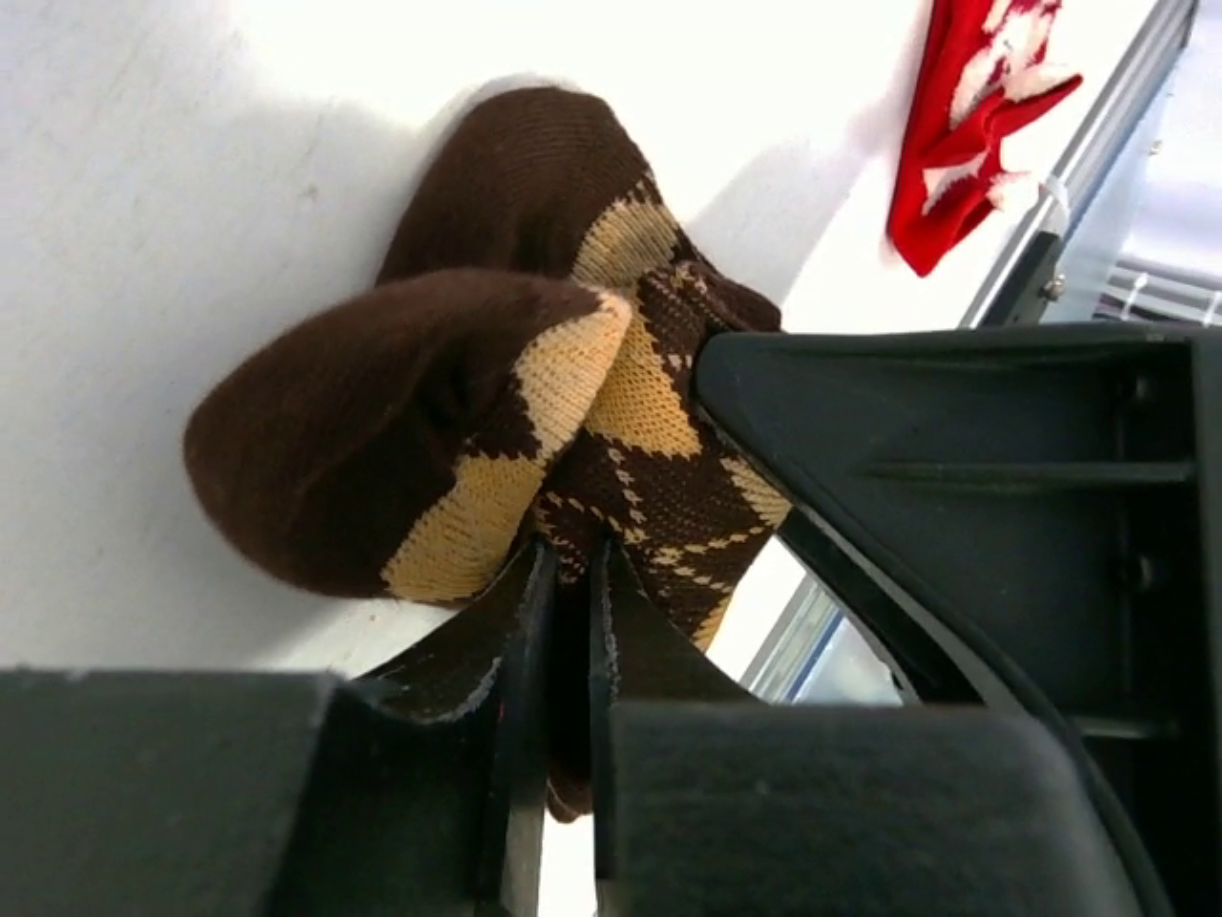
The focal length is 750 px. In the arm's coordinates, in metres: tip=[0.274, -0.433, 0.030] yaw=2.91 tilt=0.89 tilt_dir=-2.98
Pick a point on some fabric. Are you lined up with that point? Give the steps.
Fabric: pixel (493, 400)
Spot straight below the gripper: (513, 512)
Gap right in the picture ≈ -0.021 m
Gap up in the picture ≈ 0.044 m
Picture right, in the arm's axes = (cos(yaw), sin(yaw)) = (cos(2.91), sin(2.91)) = (-0.973, 0.230)
Picture up, in the arm's axes = (-sin(yaw), cos(yaw)) = (-0.230, -0.973)
Move = gap right × picture right + gap up × picture up = -0.021 × (-0.973, 0.230) + 0.044 × (-0.230, -0.973) = (0.010, -0.048) m
Target = tip + move = (0.274, -0.433) + (0.010, -0.048) = (0.284, -0.481) m
Distance to move = √(0.010² + (-0.048)²) = 0.049 m
Lined up (within 0.02 m)? 0.049 ≥ 0.02, so no
